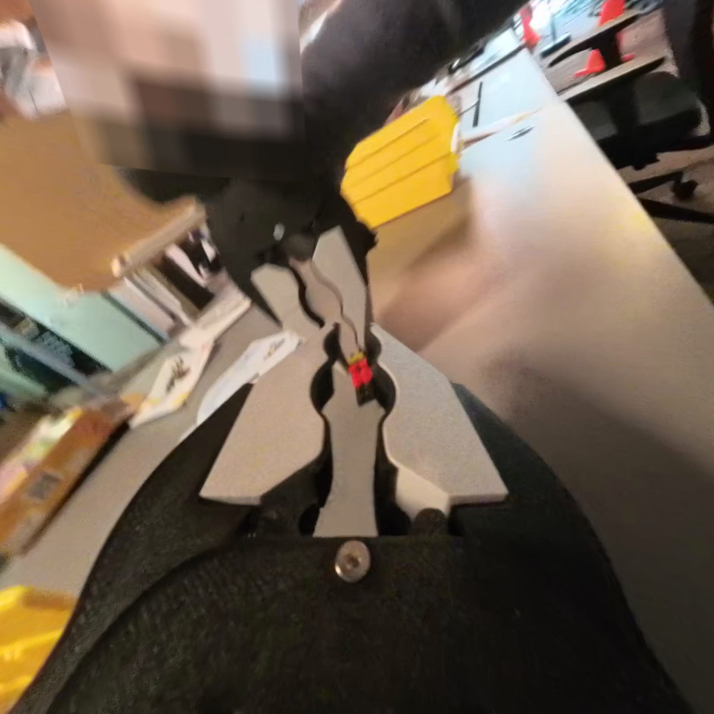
Question: Between the spot at pixel column 279, row 444 and the spot at pixel column 669, row 100, which is nearer the lens?
Answer: spot at pixel column 279, row 444

Question: Are the camera and the spot at pixel column 646, row 542 separated by more than 6 cm?
Answer: Yes.

Question: Given the spot at pixel column 400, row 485 and the spot at pixel column 22, row 544, return the one closer to the camera.
Answer: spot at pixel column 400, row 485

Question: What's the range from the camera to the spot at pixel column 89, row 679? Give it in centimeters. Round it.
Answer: 4

Question: Give the depth of the spot at pixel column 81, row 554 relative to the camera. Give it in centimeters. Round it.
Answer: 27

Question: Can you measure the spot at pixel column 669, row 100 to the spot at pixel column 400, row 485? Give it in centimeters. Round it.
Answer: 137

